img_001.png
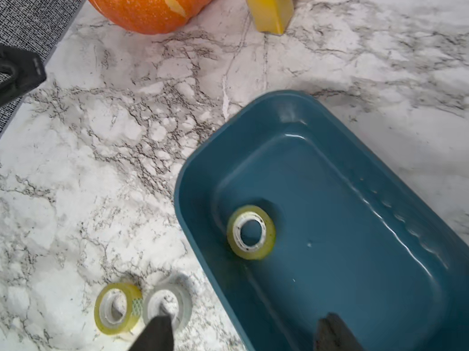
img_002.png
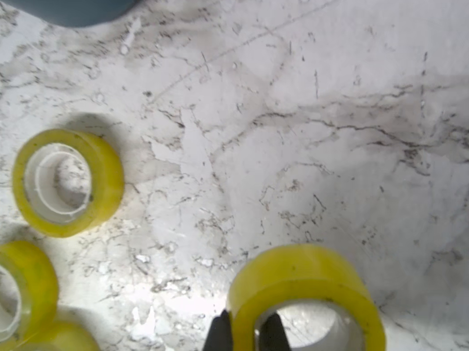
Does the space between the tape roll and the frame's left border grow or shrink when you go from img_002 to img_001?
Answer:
Grow.
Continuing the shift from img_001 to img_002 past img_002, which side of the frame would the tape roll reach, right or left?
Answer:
Left.
